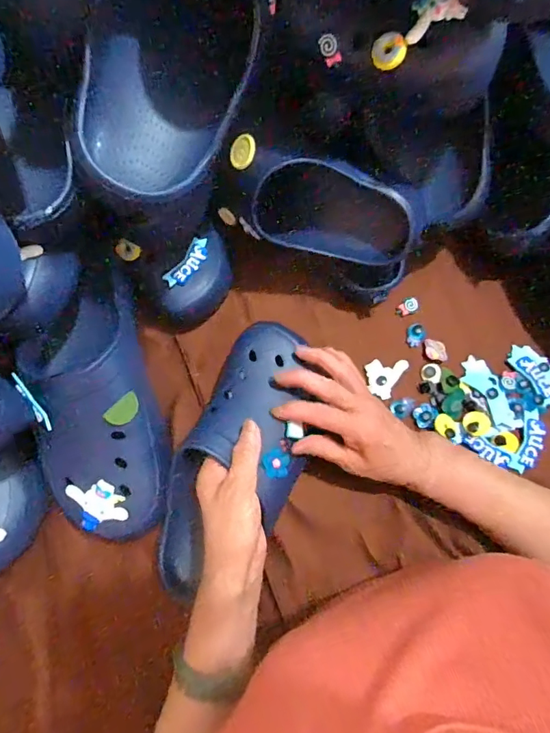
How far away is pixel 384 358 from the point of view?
1.666ft

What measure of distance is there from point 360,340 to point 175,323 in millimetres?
203

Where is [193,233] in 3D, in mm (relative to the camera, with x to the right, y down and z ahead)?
(-85, -139, 479)

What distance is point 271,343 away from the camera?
17.38 inches

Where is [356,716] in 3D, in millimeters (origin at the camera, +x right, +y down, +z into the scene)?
(43, 184, 255)

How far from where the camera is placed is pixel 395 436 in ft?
1.363

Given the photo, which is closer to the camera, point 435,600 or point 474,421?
point 435,600

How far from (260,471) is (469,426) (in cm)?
21.7

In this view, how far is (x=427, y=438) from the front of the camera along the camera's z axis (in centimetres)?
43.3

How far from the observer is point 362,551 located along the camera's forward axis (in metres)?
0.455

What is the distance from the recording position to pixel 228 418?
41.4 centimetres

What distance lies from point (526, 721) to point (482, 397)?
29.5 centimetres

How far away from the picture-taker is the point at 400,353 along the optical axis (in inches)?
19.84

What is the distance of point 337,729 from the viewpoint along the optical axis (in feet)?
0.825

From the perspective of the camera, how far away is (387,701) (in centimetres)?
25.7

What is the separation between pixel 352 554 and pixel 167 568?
0.172 meters

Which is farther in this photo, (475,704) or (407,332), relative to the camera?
(407,332)

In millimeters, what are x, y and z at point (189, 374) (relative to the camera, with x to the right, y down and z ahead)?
(-91, 7, 498)

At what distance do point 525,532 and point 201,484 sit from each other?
0.282 metres

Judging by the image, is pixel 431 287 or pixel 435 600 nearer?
pixel 435 600

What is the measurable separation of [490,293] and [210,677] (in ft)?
1.501

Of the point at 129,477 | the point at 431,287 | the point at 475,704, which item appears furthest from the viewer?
the point at 431,287

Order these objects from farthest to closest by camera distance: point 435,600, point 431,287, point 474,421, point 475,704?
1. point 431,287
2. point 474,421
3. point 435,600
4. point 475,704
